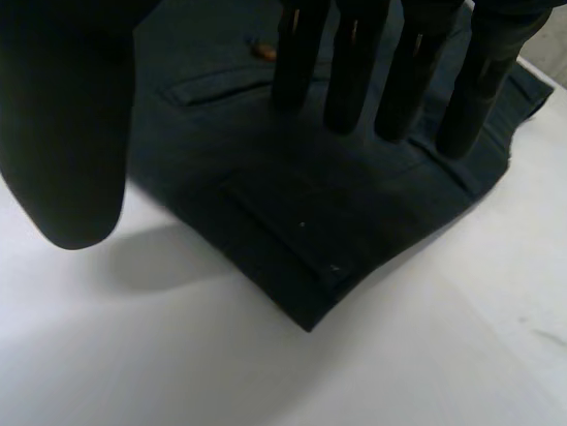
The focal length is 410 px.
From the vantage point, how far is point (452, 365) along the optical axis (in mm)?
160

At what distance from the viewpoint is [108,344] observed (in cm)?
13.2

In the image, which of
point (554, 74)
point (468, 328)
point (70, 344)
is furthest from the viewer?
point (554, 74)

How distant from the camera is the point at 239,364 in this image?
13.9cm

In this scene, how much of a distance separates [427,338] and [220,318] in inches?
3.34

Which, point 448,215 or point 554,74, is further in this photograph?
point 554,74

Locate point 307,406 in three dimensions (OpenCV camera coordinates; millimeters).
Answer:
(8, 66, 136)

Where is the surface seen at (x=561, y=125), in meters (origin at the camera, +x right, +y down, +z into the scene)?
(0.303, -0.095, 0.433)

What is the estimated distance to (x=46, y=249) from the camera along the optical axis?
0.148 meters

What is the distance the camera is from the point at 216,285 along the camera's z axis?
15.7cm

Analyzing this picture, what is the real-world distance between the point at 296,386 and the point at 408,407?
4.2 cm

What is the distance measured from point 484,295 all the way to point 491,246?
0.123ft

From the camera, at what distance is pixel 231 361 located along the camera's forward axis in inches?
5.49

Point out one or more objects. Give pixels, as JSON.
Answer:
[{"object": "orange-brown button", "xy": [265, 50]}]

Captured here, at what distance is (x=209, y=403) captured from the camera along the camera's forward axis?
0.422 feet

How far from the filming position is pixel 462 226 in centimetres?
22.1

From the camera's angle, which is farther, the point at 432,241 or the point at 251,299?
the point at 432,241

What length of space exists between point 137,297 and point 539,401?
0.536 feet
